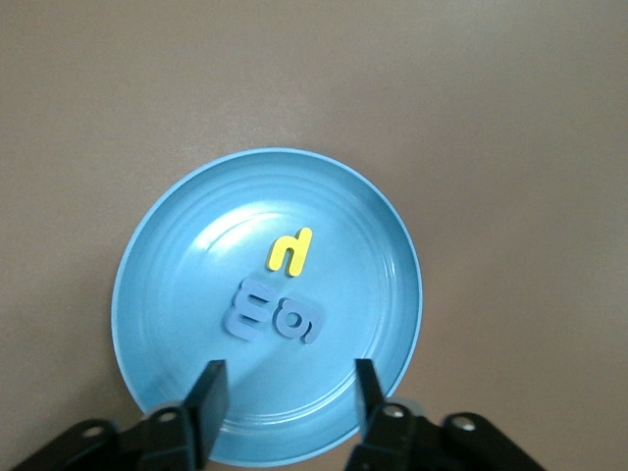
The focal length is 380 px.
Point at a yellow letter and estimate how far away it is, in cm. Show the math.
Location: (290, 251)
Opposite edges: (273, 244), (307, 254)
Apparent size = √((307 − 273)² + (254 − 244)²) = 35 px
True size ≈ 2.4 cm
Depth = focal length × true size / apparent size = 380 × 2.4 / 35 = 26.1 cm
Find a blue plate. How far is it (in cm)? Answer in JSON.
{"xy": [156, 285], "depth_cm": 22.7}
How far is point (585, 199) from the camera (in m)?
0.360
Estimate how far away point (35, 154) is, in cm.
21.4
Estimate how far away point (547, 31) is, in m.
0.346
